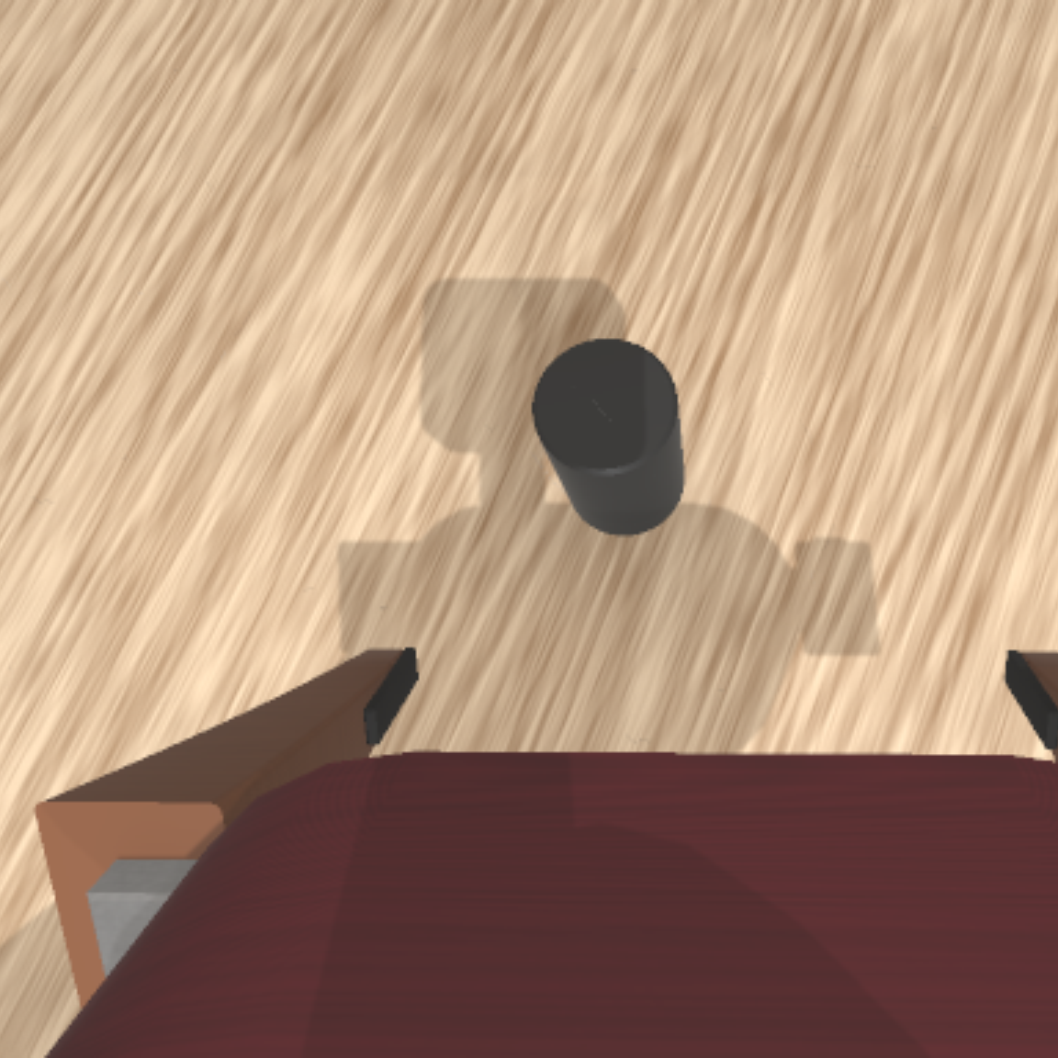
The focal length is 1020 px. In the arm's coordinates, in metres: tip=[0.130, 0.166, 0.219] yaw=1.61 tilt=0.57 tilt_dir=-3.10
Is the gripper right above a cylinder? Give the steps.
Cylinder: at (613, 433)
Going straight down, the gripper lands at: (711, 722)
Gap right in the picture ≈ -0.023 m
Gap up in the picture ≈ 0.063 m
Picture right, in the arm's axes = (cos(yaw), sin(yaw)) = (cos(1.61), sin(1.61)) = (-0.039, 0.999)
Picture up, in the arm's axes = (-sin(yaw), cos(yaw)) = (-0.999, -0.039)
Move = gap right × picture right + gap up × picture up = -0.023 × (-0.039, 0.999) + 0.063 × (-0.999, -0.039) = (-0.062, -0.025) m
Target = tip + move = (0.130, 0.166) + (-0.062, -0.025) = (0.068, 0.141) m
Distance to move = √((-0.062)² + (-0.025)²) = 0.067 m
Lined up (within 0.02 m)? 0.067 ≥ 0.02, so no
